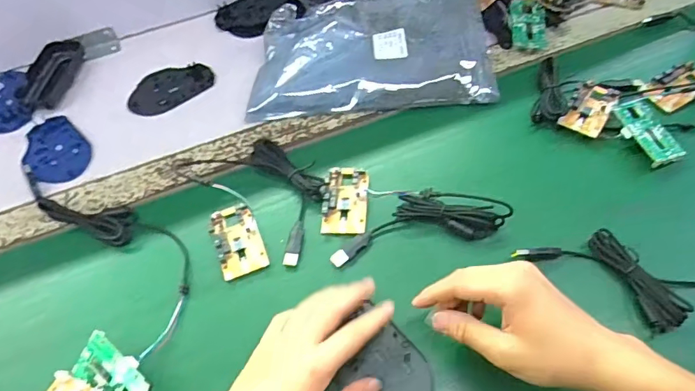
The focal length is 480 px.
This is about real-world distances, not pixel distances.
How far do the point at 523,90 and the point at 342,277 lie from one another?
1.057ft

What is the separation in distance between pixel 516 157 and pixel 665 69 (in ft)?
0.786

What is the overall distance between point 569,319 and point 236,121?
1.399 ft

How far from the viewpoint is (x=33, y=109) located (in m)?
0.612

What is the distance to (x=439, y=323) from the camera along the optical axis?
377mm

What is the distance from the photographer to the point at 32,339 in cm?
45.0

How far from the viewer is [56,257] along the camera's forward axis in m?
0.492

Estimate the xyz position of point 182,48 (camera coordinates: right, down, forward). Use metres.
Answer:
(-0.232, -0.207, 0.669)

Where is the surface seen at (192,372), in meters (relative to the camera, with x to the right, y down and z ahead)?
(-0.138, 0.157, 0.422)

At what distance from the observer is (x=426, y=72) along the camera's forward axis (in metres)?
0.597

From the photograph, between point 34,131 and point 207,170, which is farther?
point 34,131

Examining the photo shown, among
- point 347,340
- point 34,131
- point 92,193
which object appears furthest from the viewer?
point 34,131

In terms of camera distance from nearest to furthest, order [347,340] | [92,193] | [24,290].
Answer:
[347,340], [24,290], [92,193]

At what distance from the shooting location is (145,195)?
530mm

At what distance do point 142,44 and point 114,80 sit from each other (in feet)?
0.261

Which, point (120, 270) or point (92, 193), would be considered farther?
point (92, 193)

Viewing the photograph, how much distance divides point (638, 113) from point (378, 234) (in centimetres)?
33.2

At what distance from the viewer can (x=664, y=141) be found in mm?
526

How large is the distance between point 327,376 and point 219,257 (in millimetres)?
179

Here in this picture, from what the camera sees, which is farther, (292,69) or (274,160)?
(292,69)

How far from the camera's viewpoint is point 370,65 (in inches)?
23.94

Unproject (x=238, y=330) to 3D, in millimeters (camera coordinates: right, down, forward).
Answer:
(-101, 126, 445)

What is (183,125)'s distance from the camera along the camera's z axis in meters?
0.587
